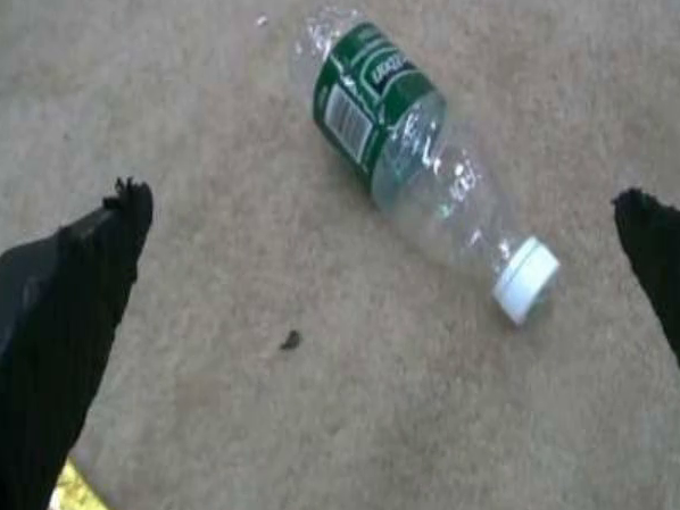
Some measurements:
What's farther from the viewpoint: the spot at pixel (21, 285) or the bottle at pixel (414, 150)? the bottle at pixel (414, 150)
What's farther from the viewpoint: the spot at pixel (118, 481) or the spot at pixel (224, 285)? the spot at pixel (224, 285)
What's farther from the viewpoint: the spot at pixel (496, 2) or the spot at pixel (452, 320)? the spot at pixel (496, 2)
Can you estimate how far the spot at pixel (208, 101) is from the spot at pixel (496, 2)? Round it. 0.23 m
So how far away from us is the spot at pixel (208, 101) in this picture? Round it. 0.39 m
